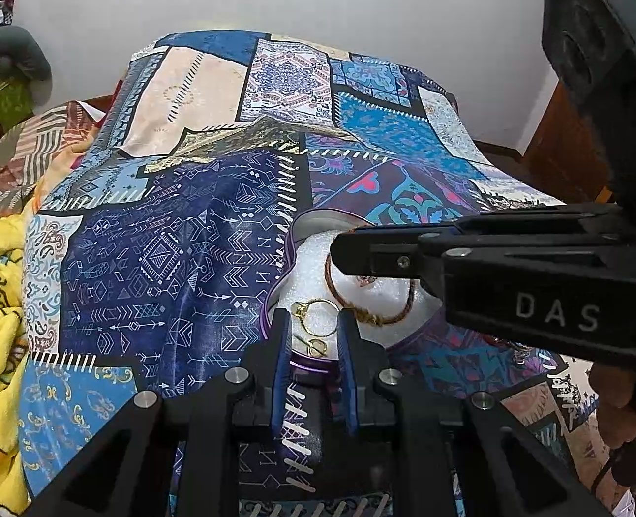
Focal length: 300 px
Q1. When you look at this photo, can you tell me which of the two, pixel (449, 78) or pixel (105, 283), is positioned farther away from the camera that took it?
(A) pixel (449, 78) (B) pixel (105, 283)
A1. A

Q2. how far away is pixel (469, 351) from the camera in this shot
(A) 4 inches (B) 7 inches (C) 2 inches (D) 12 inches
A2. B

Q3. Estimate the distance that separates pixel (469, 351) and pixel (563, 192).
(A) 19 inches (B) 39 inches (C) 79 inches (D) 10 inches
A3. C

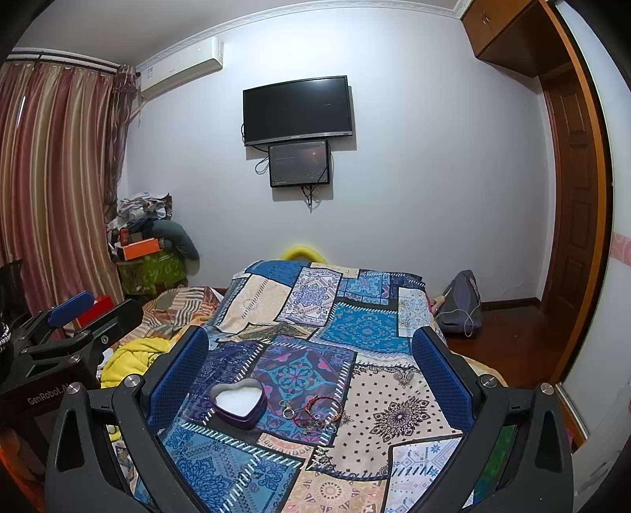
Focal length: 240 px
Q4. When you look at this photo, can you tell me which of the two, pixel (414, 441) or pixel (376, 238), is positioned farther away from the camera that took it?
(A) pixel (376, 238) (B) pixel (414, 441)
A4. A

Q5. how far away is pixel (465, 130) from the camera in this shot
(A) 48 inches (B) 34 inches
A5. A

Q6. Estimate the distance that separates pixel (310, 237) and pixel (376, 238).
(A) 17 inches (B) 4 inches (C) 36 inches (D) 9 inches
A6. A

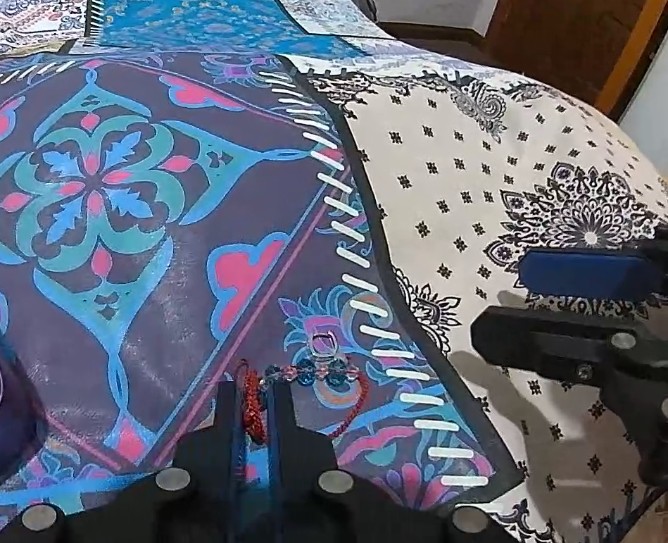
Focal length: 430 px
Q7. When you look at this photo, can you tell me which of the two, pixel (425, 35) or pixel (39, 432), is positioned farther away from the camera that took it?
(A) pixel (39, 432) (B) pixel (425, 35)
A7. B

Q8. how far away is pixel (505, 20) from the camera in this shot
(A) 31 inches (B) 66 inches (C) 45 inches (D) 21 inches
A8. B

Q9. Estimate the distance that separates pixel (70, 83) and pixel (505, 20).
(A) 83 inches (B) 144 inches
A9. A

